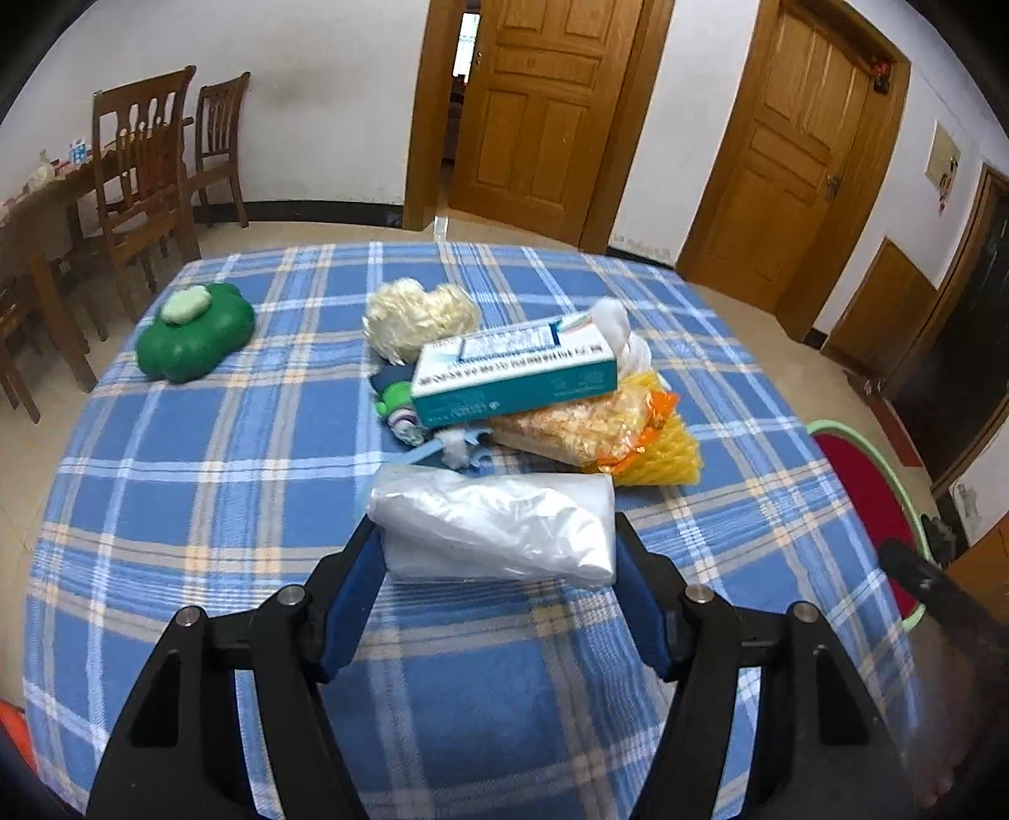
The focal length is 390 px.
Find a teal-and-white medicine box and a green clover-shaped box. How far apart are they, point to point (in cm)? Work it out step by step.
Teal-and-white medicine box: pixel (541, 363), depth ≈ 16.2 cm
Green clover-shaped box: pixel (180, 348), depth ≈ 17.8 cm
Difference in the image plane ≈ 21.7 cm
Depth difference = 17.8 - 16.2 = 1.6 cm
Total distance = √(difference in the image plane² + depth difference²) = √(21.7² + 1.6²) = 21.8 cm
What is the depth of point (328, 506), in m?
0.16
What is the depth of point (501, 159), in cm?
170.5
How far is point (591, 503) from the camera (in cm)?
10.6
